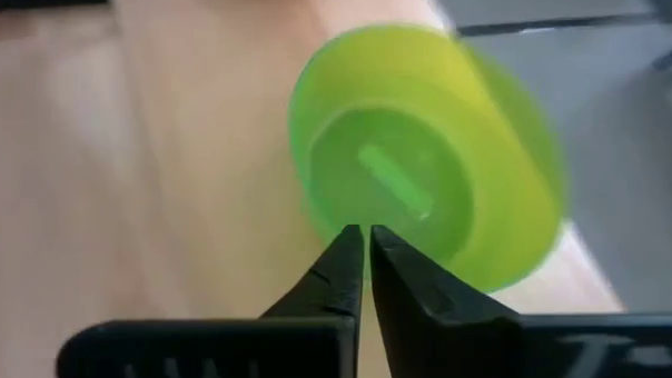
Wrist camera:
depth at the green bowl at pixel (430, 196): 17 cm
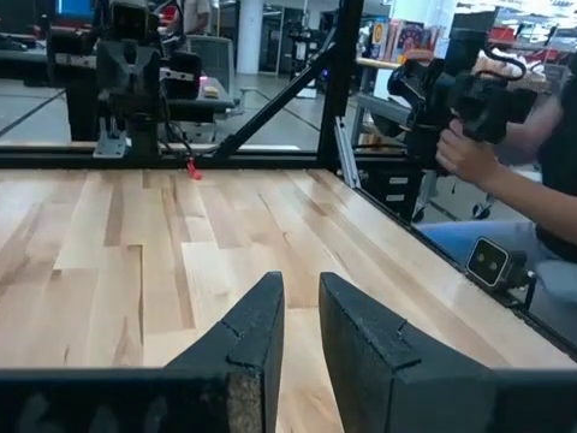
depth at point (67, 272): 38 cm
